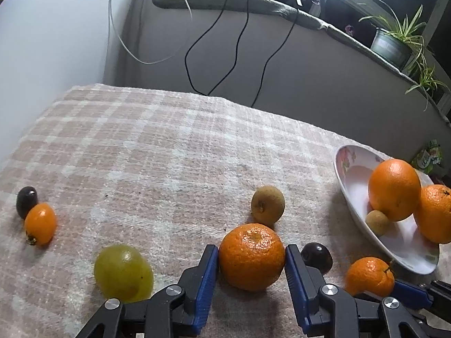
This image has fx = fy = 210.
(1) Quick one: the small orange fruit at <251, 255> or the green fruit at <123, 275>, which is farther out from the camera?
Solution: the small orange fruit
